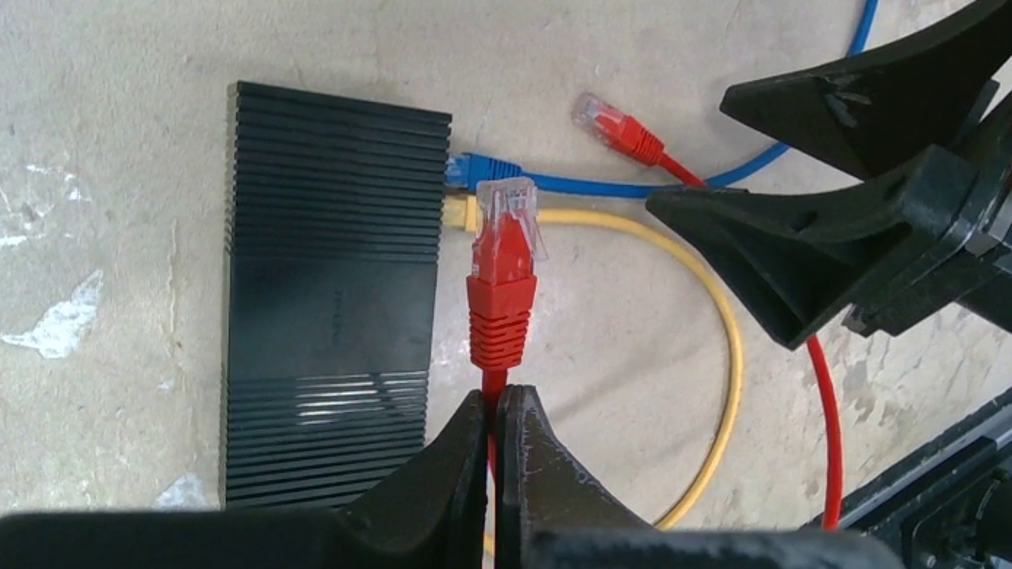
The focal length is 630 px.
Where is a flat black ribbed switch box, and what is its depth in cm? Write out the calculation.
Pixel: (329, 301)
Edge pixels: (228, 293), (435, 303)
Apparent span = √((435 − 228)² + (303 − 293)²) = 207 px
Physical span ≈ 6.5 cm
Depth = focal length × physical span ÷ apparent span = 630 × 6.5 ÷ 207 = 19.8 cm
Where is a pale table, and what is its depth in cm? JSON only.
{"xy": [57, 83], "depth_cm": 17.5}
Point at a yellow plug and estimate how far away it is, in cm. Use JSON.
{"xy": [460, 211], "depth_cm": 22.5}
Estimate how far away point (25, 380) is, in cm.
18.5
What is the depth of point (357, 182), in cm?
19.5
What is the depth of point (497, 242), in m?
0.130
